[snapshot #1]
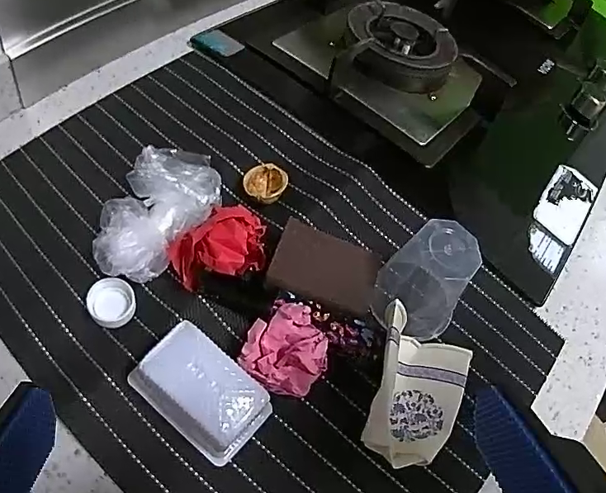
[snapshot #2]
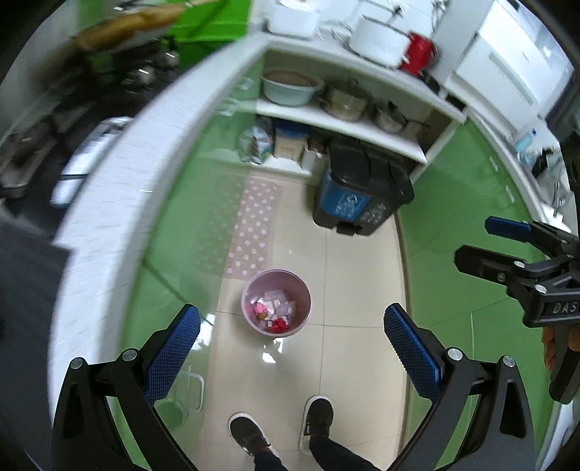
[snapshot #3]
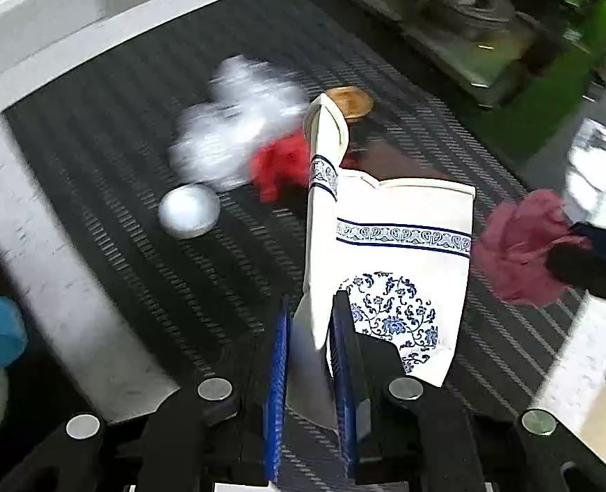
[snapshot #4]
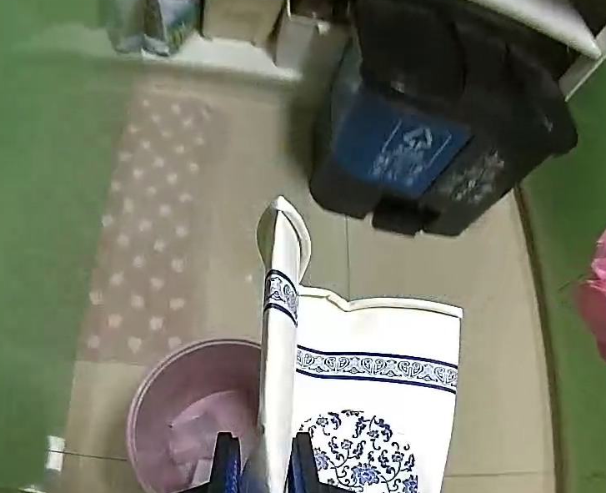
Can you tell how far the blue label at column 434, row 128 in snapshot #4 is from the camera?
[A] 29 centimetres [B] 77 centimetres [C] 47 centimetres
[B] 77 centimetres
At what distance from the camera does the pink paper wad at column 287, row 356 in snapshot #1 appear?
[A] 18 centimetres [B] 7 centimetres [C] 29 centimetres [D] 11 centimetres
[C] 29 centimetres
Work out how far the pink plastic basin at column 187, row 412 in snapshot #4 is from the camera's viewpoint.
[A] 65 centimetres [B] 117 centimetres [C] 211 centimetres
[A] 65 centimetres
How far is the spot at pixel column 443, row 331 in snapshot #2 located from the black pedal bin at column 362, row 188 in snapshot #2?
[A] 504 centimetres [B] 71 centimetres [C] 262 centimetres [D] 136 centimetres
[B] 71 centimetres
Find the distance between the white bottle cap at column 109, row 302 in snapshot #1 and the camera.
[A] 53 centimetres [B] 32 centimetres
[B] 32 centimetres
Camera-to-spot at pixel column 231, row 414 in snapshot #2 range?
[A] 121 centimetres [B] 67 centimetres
[B] 67 centimetres
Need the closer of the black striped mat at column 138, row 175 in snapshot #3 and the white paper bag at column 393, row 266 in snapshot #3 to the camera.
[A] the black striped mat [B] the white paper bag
[B] the white paper bag
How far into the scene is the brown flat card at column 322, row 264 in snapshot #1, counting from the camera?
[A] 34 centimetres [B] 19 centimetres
[A] 34 centimetres
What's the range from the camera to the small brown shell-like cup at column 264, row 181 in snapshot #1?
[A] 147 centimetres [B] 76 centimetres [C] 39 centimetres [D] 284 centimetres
[C] 39 centimetres
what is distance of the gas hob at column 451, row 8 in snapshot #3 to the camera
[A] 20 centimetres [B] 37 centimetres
[B] 37 centimetres
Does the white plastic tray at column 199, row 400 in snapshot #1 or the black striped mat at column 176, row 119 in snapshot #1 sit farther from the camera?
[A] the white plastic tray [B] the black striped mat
[B] the black striped mat
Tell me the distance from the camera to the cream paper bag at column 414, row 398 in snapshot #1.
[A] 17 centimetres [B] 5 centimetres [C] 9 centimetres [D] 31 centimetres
[D] 31 centimetres
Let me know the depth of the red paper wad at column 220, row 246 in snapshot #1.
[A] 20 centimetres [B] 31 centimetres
[B] 31 centimetres
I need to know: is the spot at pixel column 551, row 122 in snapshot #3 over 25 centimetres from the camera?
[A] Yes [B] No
[A] Yes
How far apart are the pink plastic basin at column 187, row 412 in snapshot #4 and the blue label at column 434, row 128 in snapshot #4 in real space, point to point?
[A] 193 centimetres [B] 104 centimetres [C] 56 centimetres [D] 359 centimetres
[C] 56 centimetres
